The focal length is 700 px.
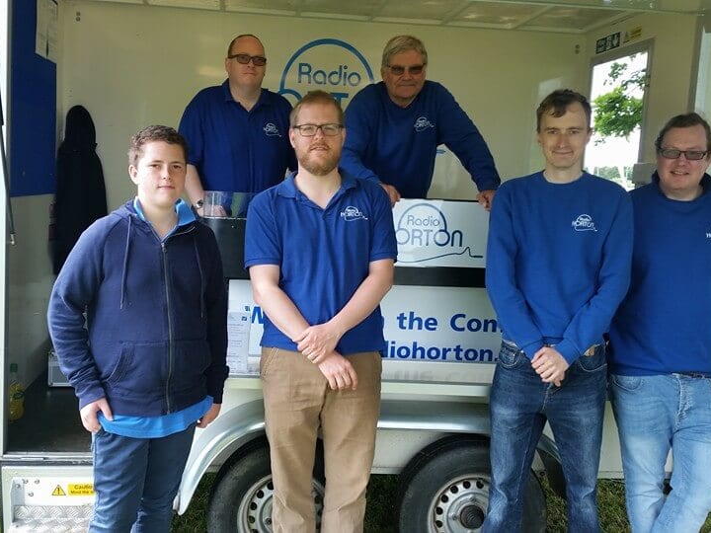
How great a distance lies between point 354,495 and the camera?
235 centimetres

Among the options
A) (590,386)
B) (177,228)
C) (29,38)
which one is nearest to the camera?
(177,228)

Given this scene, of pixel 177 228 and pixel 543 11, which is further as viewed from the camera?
pixel 543 11

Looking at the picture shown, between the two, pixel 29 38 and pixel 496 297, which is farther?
pixel 29 38

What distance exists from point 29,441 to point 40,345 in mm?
1153

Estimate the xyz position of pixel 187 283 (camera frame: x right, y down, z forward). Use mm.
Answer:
(-497, 51, 2026)

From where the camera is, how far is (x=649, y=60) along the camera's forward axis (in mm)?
3908

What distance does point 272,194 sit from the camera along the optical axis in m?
2.28

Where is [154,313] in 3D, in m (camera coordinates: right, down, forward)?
(-0.57, 0.13, 1.95)

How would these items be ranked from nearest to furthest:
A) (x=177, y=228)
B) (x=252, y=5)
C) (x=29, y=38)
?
(x=177, y=228), (x=29, y=38), (x=252, y=5)

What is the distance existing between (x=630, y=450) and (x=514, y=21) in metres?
3.08

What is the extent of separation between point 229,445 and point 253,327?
18.3 inches

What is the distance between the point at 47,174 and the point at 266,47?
159 centimetres

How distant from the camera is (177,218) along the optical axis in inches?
81.0

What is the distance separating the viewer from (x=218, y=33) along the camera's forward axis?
14.3 feet

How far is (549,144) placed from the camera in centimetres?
239

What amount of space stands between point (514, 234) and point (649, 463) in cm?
93

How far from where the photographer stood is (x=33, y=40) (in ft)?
11.4

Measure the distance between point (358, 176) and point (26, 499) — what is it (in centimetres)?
178

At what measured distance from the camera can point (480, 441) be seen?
2.83 meters

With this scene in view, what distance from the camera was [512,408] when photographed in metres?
2.45

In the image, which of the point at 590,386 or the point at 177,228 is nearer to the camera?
the point at 177,228

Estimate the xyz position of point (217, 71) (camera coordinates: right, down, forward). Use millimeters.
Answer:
(-878, -1243, 4385)
